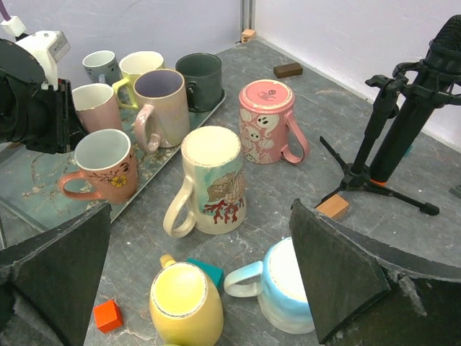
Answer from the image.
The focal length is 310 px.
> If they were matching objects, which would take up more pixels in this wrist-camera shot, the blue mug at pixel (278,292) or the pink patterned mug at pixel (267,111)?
the blue mug
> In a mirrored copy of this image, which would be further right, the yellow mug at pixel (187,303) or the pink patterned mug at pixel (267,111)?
the yellow mug
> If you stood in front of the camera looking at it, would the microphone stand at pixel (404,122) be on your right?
no
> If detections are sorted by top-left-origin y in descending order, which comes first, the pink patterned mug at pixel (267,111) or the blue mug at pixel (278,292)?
the blue mug
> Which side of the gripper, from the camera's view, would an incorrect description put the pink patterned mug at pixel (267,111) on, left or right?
left
